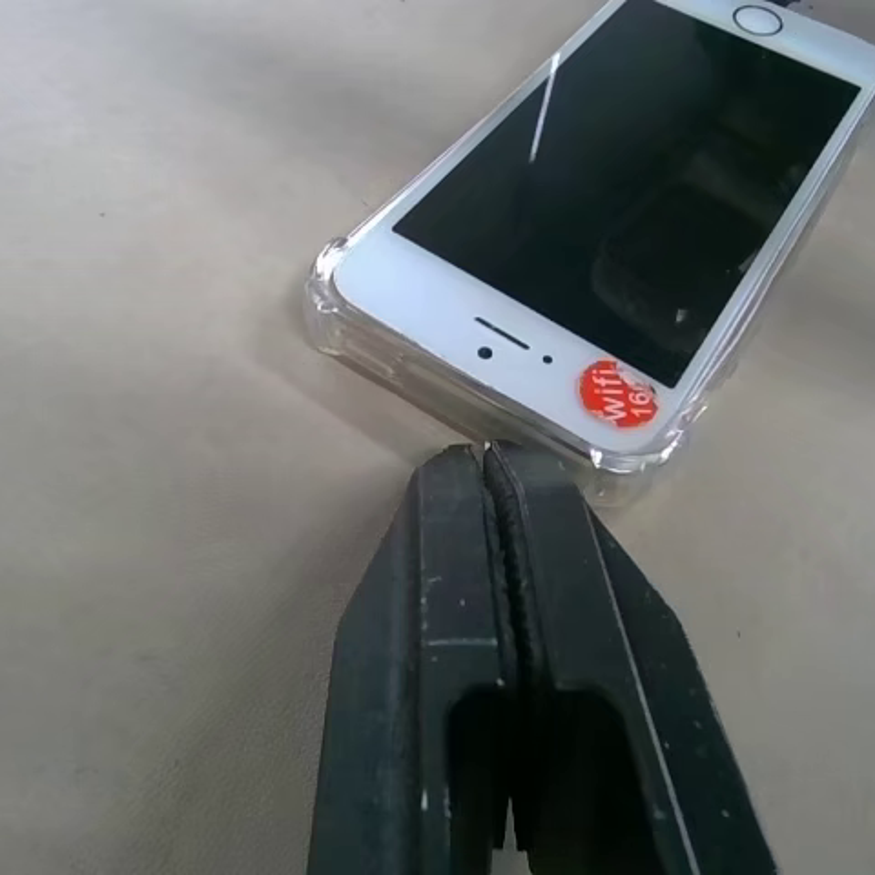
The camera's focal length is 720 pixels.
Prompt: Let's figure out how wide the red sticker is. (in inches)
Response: Best guess: 0.5in.

